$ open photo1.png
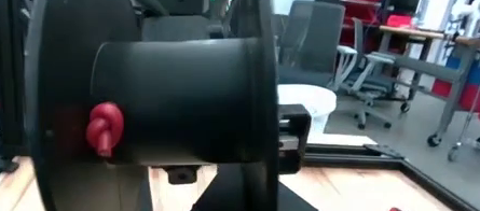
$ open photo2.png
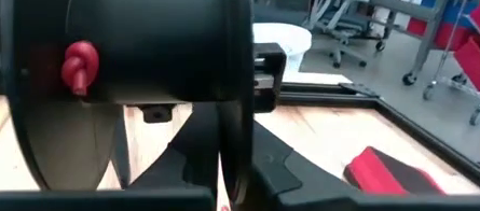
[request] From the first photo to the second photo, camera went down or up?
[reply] Down
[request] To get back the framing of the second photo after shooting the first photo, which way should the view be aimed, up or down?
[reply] Down
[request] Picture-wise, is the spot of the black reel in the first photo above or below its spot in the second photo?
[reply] Below
